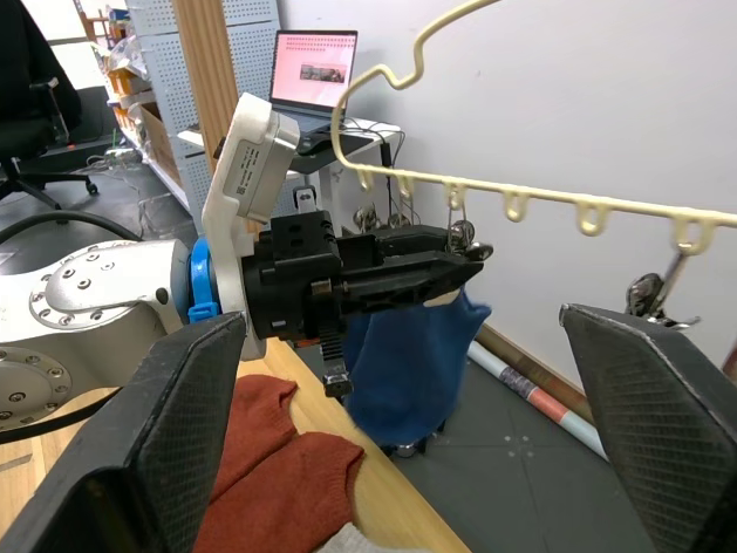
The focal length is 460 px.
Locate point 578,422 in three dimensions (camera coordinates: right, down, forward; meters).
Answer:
(0.522, 0.363, 1.137)

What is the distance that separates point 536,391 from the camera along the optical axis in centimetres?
121.0

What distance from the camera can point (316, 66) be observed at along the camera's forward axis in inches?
49.17

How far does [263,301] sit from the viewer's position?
0.662ft

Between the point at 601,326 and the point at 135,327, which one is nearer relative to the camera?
the point at 601,326

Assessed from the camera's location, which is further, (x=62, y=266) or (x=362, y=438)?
(x=362, y=438)

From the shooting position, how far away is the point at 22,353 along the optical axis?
0.611 feet

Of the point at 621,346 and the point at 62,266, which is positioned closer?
the point at 621,346

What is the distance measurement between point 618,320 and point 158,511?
0.085 m

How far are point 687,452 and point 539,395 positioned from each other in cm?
123.7

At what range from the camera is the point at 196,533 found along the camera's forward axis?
75mm

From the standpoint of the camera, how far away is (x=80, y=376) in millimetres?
201

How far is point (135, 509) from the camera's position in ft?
0.198

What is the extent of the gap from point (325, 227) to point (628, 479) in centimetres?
16.2

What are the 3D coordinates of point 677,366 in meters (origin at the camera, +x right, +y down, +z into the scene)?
(0.048, 0.014, 0.070)

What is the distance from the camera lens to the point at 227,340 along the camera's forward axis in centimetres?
9.3

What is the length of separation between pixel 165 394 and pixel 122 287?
0.148 meters
